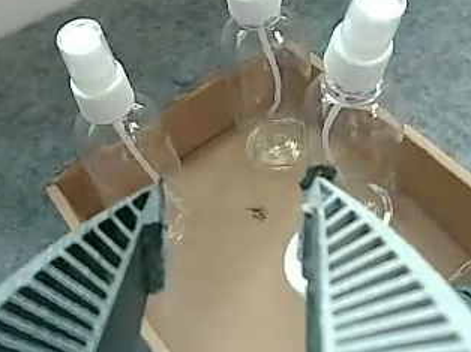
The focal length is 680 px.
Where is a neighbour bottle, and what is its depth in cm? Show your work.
Location: (126, 149)
Opposite edges: (78, 149), (160, 115)
Apparent size = √((160 - 78)² + (149 - 115)²) = 89 px
Physical size ≈ 3.9 cm
Depth = focal length · physical size / apparent size = 680 · 3.9 / 89 = 29.8 cm
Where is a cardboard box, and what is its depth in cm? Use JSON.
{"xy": [225, 324], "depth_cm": 31.2}
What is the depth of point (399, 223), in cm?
33.0
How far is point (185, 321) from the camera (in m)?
0.32
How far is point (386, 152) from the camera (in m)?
0.29
